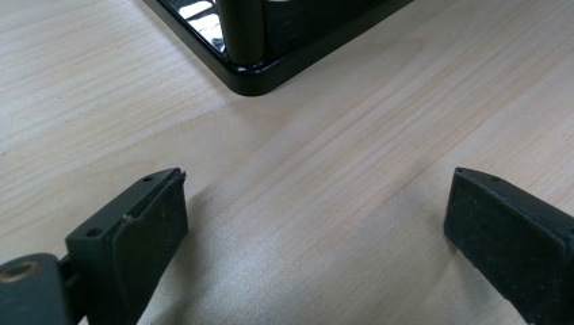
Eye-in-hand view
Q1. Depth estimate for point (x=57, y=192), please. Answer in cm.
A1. about 10 cm

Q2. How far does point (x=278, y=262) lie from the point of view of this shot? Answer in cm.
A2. about 9 cm

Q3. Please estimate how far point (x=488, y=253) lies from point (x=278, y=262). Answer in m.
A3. about 0.06 m

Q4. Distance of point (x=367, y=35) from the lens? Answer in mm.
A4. about 143 mm

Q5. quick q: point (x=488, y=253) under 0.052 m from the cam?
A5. no

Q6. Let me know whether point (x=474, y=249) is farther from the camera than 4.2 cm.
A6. yes

